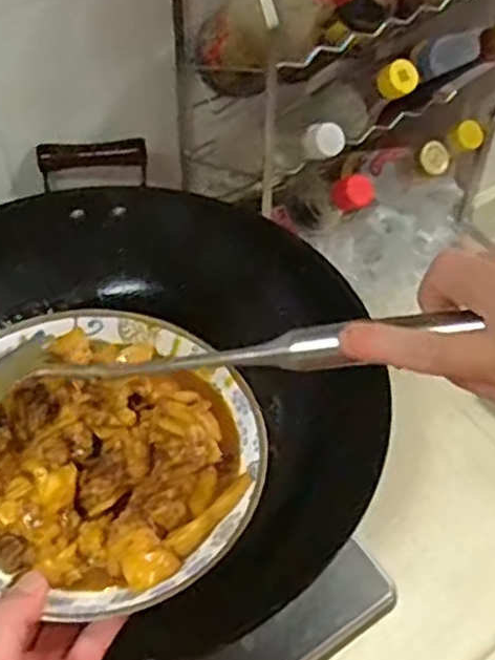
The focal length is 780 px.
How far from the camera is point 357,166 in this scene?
2.796ft

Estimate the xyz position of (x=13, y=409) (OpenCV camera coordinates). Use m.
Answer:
(-0.145, 0.049, 0.489)

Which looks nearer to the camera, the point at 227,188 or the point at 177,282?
the point at 177,282

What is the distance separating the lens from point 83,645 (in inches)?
17.28

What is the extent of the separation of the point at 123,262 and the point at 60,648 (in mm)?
448

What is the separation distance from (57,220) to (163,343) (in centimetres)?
31.0

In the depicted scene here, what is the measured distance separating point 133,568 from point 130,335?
17.1 centimetres

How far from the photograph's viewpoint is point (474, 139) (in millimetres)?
835

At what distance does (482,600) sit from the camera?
711 mm

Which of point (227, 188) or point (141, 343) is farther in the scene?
point (227, 188)

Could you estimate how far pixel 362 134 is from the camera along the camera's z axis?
2.609 feet

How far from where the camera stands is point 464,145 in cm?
83.7

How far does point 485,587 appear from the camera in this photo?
71.9 centimetres

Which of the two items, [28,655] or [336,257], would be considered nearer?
[28,655]

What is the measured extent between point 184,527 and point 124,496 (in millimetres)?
40

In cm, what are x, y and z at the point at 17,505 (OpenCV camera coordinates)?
(-12.8, 9.8, 44.3)

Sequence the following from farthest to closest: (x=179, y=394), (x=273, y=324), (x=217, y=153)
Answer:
(x=217, y=153), (x=273, y=324), (x=179, y=394)

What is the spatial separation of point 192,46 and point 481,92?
321mm

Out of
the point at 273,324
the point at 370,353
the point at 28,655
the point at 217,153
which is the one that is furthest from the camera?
the point at 217,153

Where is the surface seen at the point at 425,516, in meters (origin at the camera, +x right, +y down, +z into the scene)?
(0.170, 0.178, 0.747)

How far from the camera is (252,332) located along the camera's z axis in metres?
0.77

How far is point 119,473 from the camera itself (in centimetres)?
46.4

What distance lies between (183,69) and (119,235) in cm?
18.5
